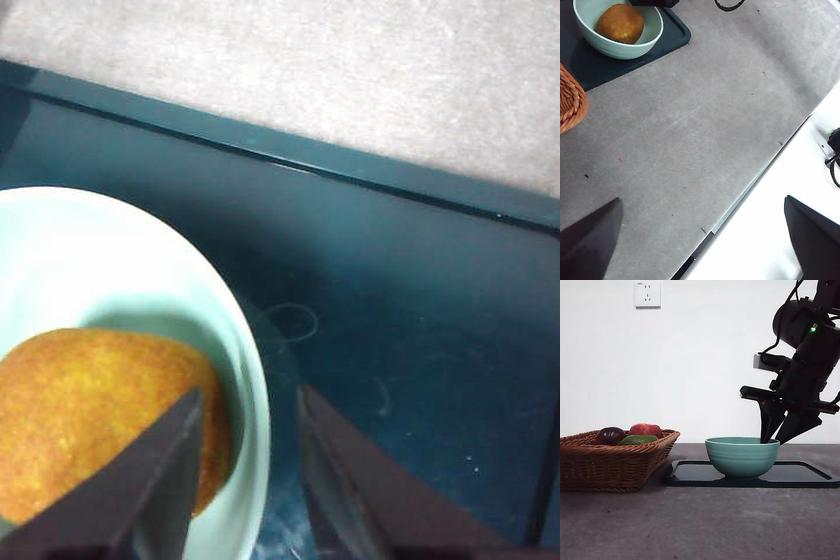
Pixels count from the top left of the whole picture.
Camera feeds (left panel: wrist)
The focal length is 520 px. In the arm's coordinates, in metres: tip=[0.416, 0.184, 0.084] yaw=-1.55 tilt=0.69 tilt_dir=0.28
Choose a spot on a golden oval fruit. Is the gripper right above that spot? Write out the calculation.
Golden oval fruit: pixel (86, 420)
Going straight down, the gripper lands at: (251, 405)
Offset right in the picture ≈ -0.035 m
Offset up in the picture ≈ -0.003 m
Picture right, in the arm's axes = (cos(yaw), sin(yaw)) = (cos(-1.55), sin(-1.55)) = (0.021, -1.000)
Picture up, in the arm's axes = (-sin(yaw), cos(yaw)) = (1.000, 0.021)
Move = offset right · picture right + offset up · picture up = -0.035 · (0.021, -1.000) + (-0.003) · (1.000, 0.021) = (-0.004, 0.035) m
Goal = tip + move = (0.416, 0.184) + (-0.004, 0.035) = (0.412, 0.219) m
Length of the move = √((-0.004)² + 0.035²) = 0.035 m
Lined up (within 0.02 m)? 0.035 ≥ 0.02, so no
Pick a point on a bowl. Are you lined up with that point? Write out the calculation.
Bowl: pixel (5, 268)
Going straight down, the gripper lands at: (251, 405)
Offset right in the picture ≈ -0.073 m
Offset up in the picture ≈ 0.040 m
Picture right, in the arm's axes = (cos(yaw), sin(yaw)) = (cos(-1.55), sin(-1.55)) = (0.021, -1.000)
Picture up, in the arm's axes = (-sin(yaw), cos(yaw)) = (1.000, 0.021)
Move = offset right · picture right + offset up · picture up = -0.073 · (0.021, -1.000) + 0.040 · (1.000, 0.021) = (0.038, 0.074) m
Goal = tip + move = (0.416, 0.184) + (0.038, 0.074) = (0.454, 0.258) m
Length of the move = √(0.038² + 0.074²) = 0.083 m
Lined up (within 0.02 m)? 0.083 ≥ 0.02, so no
